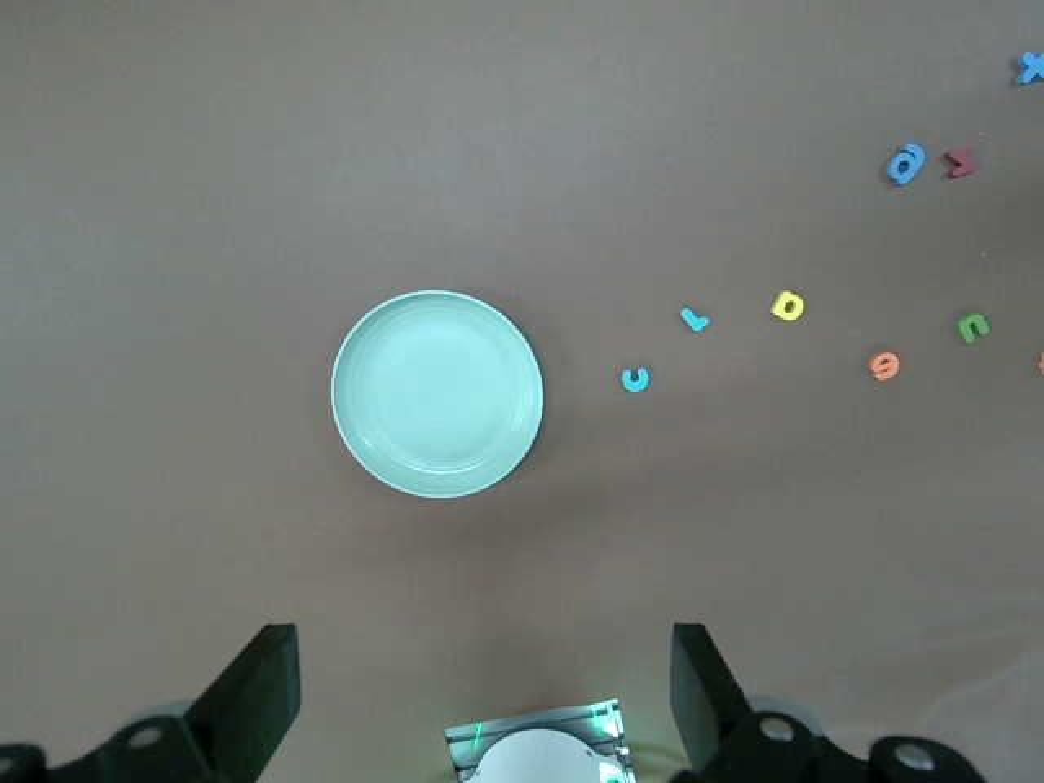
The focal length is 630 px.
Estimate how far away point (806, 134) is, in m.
0.563
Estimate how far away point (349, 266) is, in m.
0.589
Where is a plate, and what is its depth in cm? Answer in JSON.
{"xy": [436, 387], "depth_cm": 60.8}
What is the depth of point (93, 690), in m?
0.687
